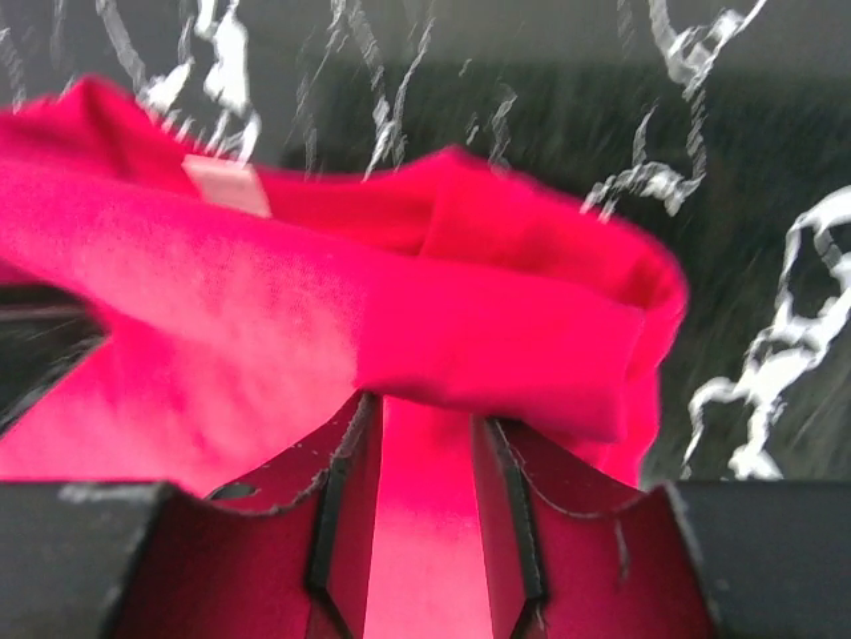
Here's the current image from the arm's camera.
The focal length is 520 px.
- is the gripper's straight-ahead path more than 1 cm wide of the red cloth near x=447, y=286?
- yes
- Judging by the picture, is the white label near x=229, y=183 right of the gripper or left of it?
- left
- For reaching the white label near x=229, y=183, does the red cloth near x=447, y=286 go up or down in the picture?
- up
